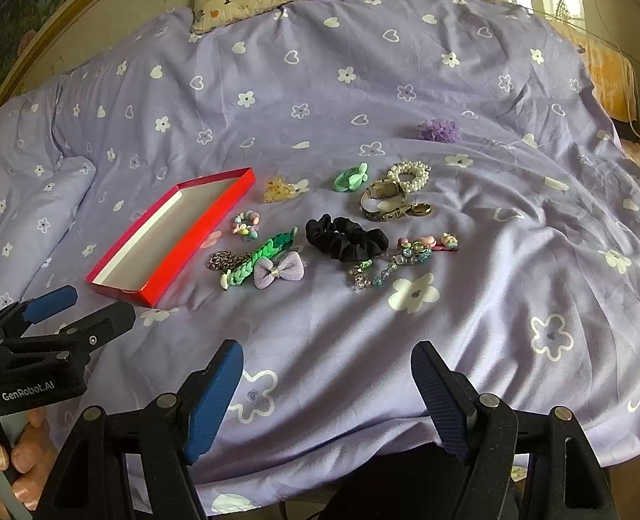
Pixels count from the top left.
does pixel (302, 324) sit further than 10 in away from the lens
no
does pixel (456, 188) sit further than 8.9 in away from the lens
yes
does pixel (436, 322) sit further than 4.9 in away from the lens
yes
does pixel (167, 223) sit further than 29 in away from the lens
no
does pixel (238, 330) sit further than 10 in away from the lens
no
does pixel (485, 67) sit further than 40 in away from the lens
no
